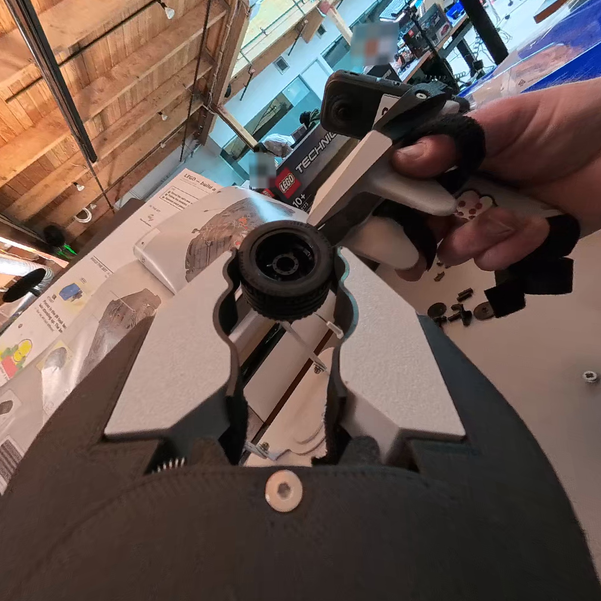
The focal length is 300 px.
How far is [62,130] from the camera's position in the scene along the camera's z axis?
356.6 cm

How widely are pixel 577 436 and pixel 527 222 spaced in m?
0.154

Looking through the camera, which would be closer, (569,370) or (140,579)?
(140,579)

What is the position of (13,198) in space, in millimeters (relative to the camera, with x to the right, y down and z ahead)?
(-4281, -1538, 4173)

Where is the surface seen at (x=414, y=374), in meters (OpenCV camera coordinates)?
(0.027, 0.017, 0.076)

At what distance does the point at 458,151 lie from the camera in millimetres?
152

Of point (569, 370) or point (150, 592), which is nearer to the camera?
point (150, 592)

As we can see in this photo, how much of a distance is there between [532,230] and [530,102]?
6.7 cm

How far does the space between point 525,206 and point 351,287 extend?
14.5 cm

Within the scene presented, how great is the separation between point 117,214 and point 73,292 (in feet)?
0.468

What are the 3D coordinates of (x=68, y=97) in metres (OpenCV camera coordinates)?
(-2.447, -2.155, 2.906)

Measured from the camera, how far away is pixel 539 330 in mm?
284

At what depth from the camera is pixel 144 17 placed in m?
3.519

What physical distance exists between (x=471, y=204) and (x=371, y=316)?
0.447ft

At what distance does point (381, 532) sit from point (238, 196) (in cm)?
43.0

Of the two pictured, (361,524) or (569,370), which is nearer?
(361,524)

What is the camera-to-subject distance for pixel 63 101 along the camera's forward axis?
2899mm

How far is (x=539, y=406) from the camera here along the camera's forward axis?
0.246 m

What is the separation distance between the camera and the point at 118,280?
37.1 cm

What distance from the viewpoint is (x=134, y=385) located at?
71 millimetres

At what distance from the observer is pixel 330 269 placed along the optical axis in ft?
0.409
